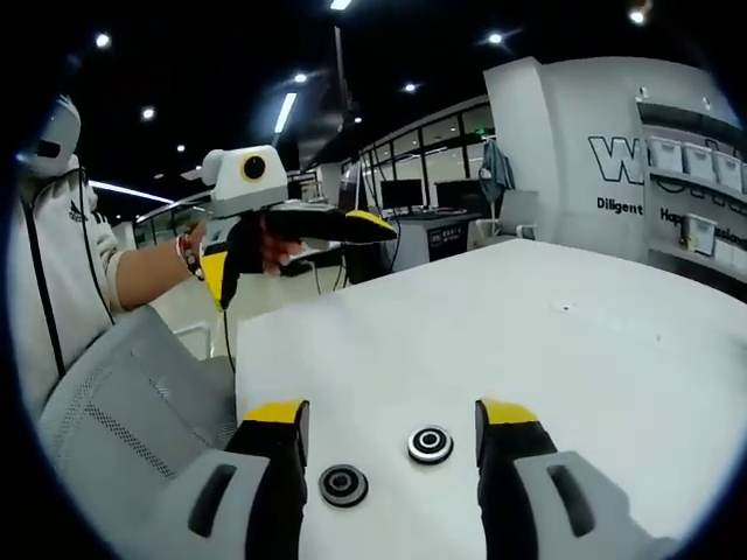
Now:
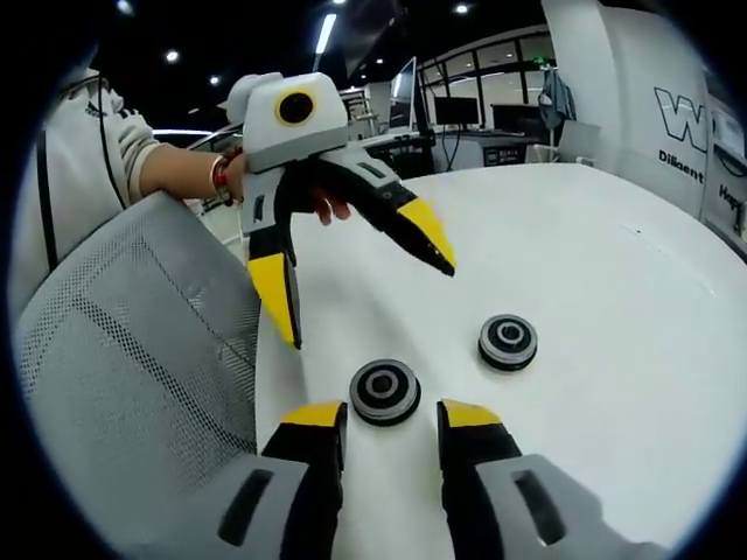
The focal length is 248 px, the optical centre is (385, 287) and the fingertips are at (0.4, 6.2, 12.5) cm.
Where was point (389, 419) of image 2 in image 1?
[346, 503]
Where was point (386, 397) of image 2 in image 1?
[343, 489]
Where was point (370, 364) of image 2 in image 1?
[331, 468]
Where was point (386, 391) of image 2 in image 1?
[343, 485]
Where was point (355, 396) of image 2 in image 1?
[322, 486]
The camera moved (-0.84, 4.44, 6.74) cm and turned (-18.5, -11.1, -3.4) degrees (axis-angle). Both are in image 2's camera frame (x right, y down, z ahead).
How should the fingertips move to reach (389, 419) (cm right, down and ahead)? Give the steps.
In image 1: (346, 503)
Lens distortion: too large to triangulate
Depth: about 12.6 cm
Right of the camera: about 0.2 cm
Down from the camera: about 7.5 cm
Offset = (right, down, depth) - fingertips = (0.2, 7.5, 12.6) - (0.4, 6.2, 12.5) = (-0.2, 1.3, 0.1) cm
Would the fingertips close on that exact spot? maybe
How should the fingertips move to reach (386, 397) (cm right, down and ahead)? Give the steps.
In image 1: (343, 489)
Lens distortion: too large to triangulate
Depth: about 13.1 cm
Right of the camera: about 0.1 cm
Down from the camera: about 6.2 cm
Offset = (right, down, depth) - fingertips = (0.1, 6.2, 13.1) - (0.4, 6.2, 12.5) = (-0.3, 0.0, 0.6) cm
Would the fingertips close on that exact spot? maybe
